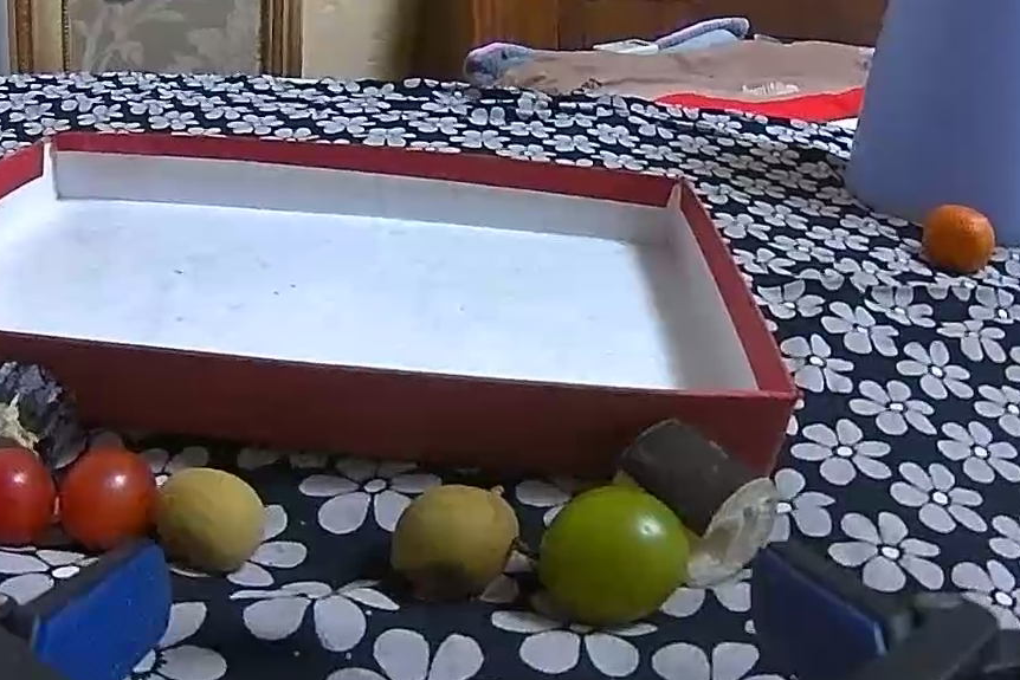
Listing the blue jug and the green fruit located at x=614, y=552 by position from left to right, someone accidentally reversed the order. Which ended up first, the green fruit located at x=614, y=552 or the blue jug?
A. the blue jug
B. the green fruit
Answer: A. the blue jug
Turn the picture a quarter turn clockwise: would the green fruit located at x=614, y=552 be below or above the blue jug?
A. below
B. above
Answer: B. above
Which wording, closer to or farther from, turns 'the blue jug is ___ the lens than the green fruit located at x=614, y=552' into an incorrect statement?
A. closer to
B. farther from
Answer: A. closer to
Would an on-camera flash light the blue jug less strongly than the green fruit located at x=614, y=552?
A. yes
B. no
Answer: A. yes
